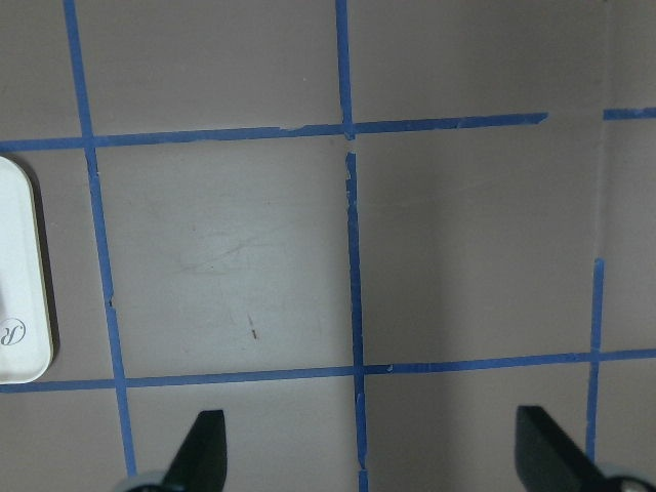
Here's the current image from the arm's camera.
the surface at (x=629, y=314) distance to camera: 476 mm
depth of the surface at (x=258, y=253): 459 mm
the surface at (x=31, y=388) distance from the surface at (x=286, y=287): 281 mm
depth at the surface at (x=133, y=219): 451 mm
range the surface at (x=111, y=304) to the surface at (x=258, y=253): 154 mm
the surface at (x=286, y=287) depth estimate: 465 mm
